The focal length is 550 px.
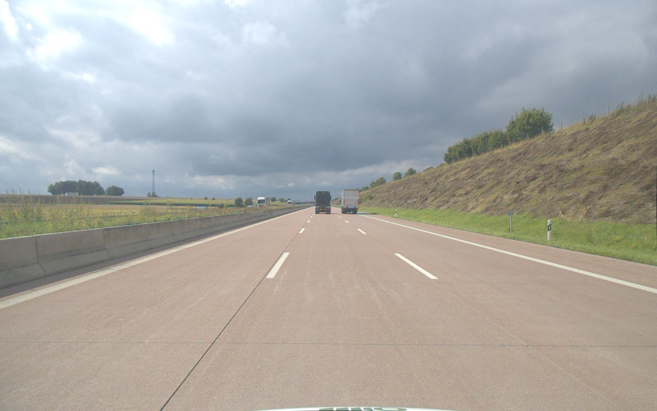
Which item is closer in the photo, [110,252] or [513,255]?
[110,252]

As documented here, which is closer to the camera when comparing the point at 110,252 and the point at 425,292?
the point at 425,292

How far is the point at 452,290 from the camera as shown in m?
10.0

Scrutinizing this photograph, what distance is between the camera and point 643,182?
95.3ft

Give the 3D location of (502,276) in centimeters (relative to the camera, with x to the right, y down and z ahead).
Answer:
(367, 155, 1206)

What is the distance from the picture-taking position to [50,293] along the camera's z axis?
929 cm

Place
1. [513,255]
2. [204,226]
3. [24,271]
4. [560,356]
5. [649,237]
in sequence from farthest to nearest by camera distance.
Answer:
[204,226] → [649,237] → [513,255] → [24,271] → [560,356]

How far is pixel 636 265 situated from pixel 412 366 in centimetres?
1188

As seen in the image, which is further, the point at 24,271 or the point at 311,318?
the point at 24,271

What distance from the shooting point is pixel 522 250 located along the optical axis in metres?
18.9

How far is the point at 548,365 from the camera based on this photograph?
210 inches

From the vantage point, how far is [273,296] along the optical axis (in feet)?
30.1

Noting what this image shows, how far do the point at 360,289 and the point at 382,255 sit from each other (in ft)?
22.4

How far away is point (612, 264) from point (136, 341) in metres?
13.0

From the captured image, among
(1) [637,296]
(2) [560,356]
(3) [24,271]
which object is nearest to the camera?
(2) [560,356]

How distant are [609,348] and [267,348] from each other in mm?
3705

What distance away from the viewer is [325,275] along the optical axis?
11.9 m

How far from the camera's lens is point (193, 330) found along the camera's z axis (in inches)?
264

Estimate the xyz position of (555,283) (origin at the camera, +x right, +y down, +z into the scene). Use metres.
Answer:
(4.47, 1.56, 11.17)

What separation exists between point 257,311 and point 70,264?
21.7 ft

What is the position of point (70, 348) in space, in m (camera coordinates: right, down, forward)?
(-2.76, 1.46, 5.79)

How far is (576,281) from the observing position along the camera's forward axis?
11.4 metres

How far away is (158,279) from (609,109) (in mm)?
50001
